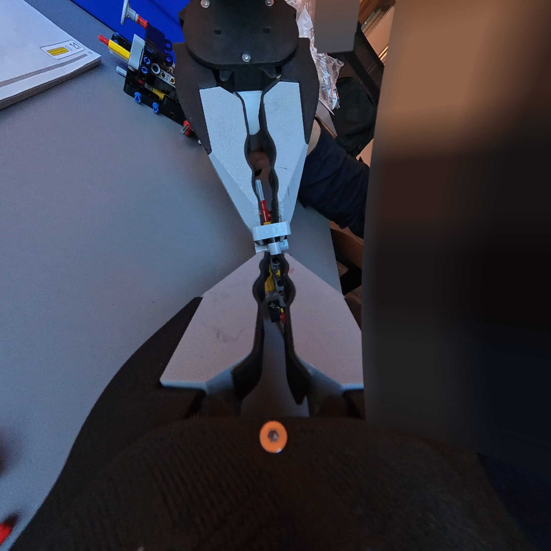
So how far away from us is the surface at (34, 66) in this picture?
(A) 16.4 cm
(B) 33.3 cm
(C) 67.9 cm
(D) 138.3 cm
A
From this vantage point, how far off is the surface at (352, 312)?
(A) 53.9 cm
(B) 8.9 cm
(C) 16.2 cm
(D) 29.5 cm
B
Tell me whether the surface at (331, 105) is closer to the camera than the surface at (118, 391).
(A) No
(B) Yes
A
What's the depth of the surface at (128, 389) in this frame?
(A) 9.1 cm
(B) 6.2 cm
B
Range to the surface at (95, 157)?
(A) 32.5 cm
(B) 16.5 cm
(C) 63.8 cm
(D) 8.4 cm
B
